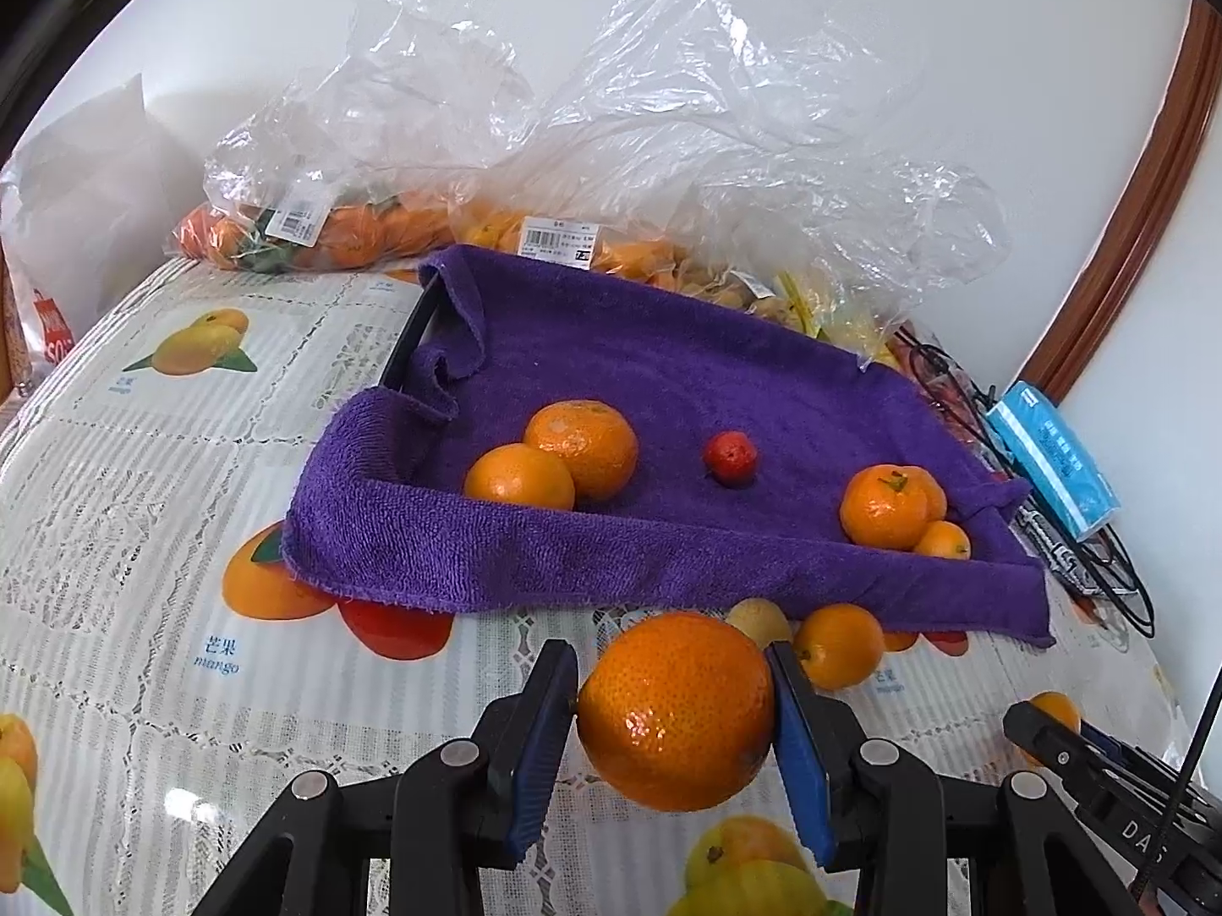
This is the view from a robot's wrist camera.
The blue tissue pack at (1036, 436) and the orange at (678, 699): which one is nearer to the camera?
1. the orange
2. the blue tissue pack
1
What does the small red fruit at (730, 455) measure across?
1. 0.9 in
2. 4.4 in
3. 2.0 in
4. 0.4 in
1
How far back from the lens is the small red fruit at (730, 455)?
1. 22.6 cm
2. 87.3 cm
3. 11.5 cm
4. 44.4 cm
1
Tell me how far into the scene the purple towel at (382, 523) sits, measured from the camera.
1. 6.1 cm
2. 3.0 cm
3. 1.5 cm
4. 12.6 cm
4
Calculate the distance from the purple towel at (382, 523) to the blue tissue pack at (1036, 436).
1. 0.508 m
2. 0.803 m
1
